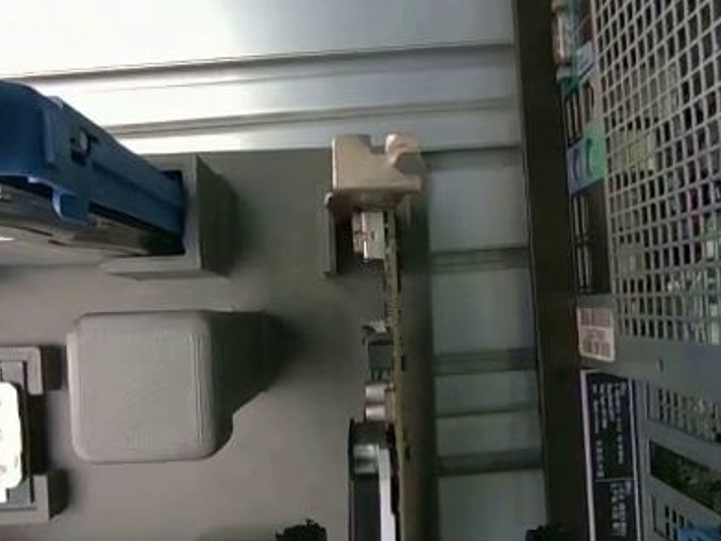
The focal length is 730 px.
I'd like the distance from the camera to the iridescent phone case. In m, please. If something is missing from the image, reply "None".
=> None
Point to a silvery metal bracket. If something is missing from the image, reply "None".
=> (376,167)
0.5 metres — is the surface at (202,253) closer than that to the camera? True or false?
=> true
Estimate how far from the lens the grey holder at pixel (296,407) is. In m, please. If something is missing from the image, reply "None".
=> ~0.278 metres
